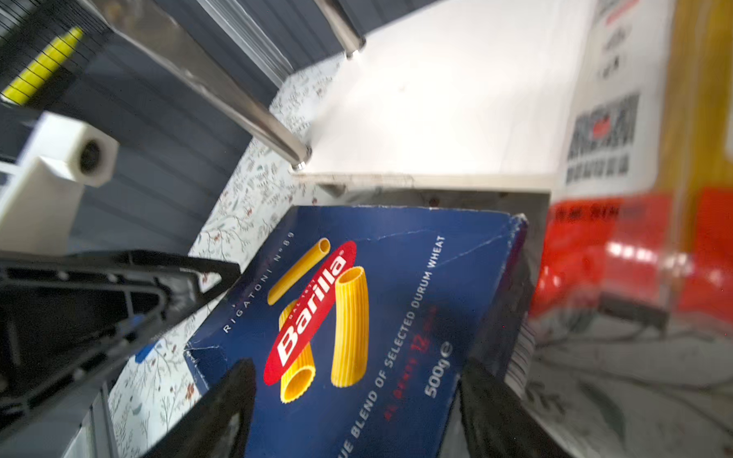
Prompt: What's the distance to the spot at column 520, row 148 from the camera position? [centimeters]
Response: 16.1 centimeters.

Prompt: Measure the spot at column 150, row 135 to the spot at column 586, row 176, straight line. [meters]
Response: 0.674 meters.

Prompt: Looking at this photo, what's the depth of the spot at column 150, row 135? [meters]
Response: 0.520 meters.

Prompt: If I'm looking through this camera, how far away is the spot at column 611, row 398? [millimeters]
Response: 149 millimeters.

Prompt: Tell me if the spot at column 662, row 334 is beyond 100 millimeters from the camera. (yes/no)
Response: Yes.

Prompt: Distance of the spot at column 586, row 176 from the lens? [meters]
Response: 0.111 meters.

